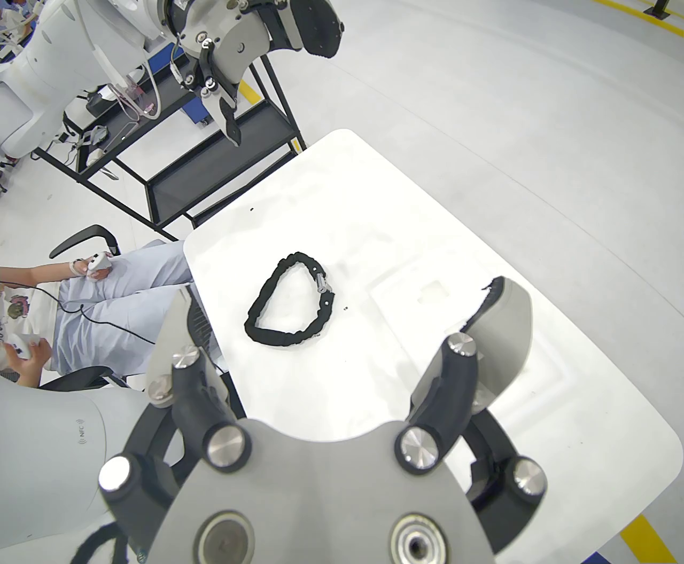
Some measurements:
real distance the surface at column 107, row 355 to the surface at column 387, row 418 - 0.83m
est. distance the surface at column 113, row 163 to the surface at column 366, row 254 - 2.61m
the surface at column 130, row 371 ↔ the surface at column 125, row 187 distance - 1.86m
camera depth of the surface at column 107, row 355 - 0.73m
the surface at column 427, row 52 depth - 1.75m
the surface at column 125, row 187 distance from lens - 1.98m
